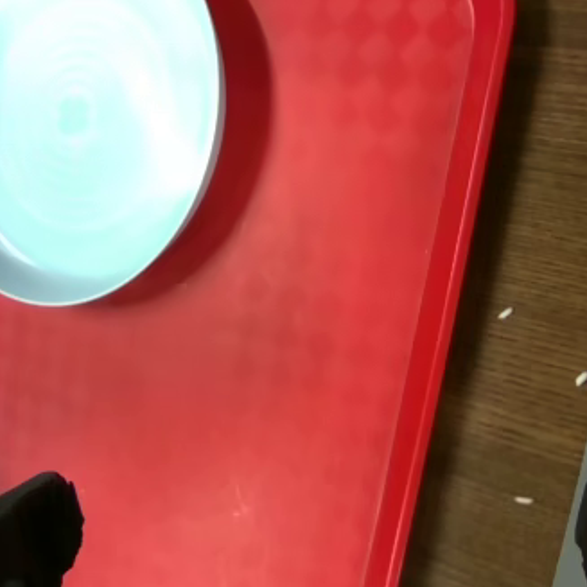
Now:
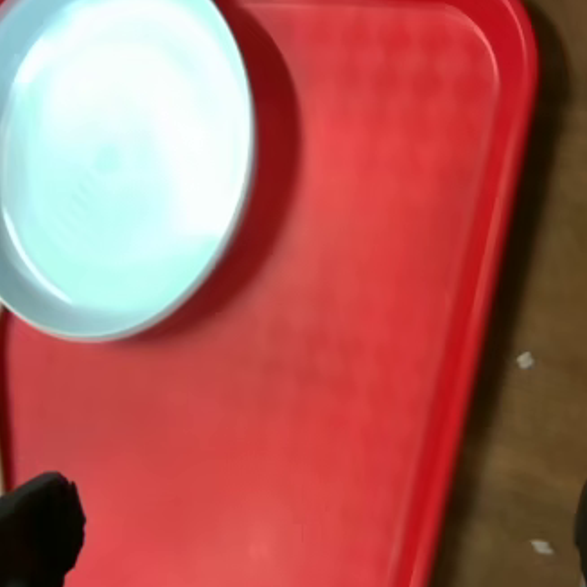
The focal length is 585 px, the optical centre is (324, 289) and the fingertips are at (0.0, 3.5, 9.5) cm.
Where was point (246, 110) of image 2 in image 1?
[213, 61]
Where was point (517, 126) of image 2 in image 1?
[494, 71]
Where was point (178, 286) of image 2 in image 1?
[148, 250]
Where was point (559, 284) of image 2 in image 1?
[538, 233]
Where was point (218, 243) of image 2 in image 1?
[190, 205]
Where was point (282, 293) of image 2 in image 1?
[256, 255]
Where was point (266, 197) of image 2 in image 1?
[238, 153]
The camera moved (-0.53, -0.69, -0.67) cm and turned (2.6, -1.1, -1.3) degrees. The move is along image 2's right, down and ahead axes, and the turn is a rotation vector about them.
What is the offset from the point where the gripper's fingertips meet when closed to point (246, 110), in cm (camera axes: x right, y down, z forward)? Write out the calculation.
Match in image 1: (213, 61)
Lens distortion: small
Without the rotation = (213, 61) rotated by (-2.6, 1.1, 1.3) degrees = (231, 89)
Shift in y = 89 - 110 = -21 px
Pixels from centre = 89 - 289 = -200 px
Depth = (focal length * move down - pixels from centre * move ahead) / shift = (585 * (-0.69) - (-200) * (-0.67)) / (-21) = (-403.65 - 134) / (-21) = -537.65 / (-21) = 25.6 cm
Right of the camera = (x - centre x) * depth / focal length = (246 - 324) * 25.6 / 585 = -3.4 cm
Down from the camera = (y - centre y) * depth / focal length = (110 - 289) * 25.6 / 585 = -7.8 cm
Offset = (right, down, depth) - fingertips = (-3.4, -7.8, 25.6) - (0.0, 3.5, 9.5) = (-3.4, -11.3, 16.1) cm
Between the fingers? no
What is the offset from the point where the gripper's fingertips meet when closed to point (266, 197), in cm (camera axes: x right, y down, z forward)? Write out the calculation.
Match in image 1: (238, 153)
Lens distortion: small
Without the rotation = (238, 153) rotated by (-2.6, 1.1, 1.3) degrees = (253, 179)
Shift in y = 179 - 197 = -18 px
Pixels from centre = 179 - 289 = -110 px
Depth = (focal length * move down - pixels from centre * move ahead) / shift = (585 * (-0.69) - (-110) * (-0.67)) / (-18) = (-403.65 - 73.7) / (-18) = -477.35 / (-18) = 26.5 cm
Right of the camera = (x - centre x) * depth / focal length = (266 - 324) * 26.5 / 585 = -2.6 cm
Down from the camera = (y - centre y) * depth / focal length = (197 - 289) * 26.5 / 585 = -4.2 cm
Offset = (right, down, depth) - fingertips = (-2.6, -4.2, 26.5) - (0.0, 3.5, 9.5) = (-2.6, -7.7, 17.0) cm
Between the fingers? no
